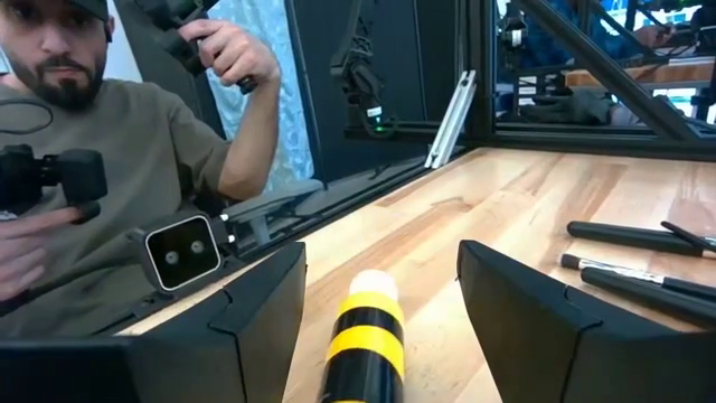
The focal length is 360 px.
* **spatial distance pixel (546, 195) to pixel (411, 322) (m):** 0.219
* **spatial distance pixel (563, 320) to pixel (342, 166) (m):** 3.173
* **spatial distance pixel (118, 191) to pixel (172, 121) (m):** 0.213
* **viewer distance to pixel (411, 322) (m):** 0.202
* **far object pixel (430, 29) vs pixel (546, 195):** pixel (430, 29)
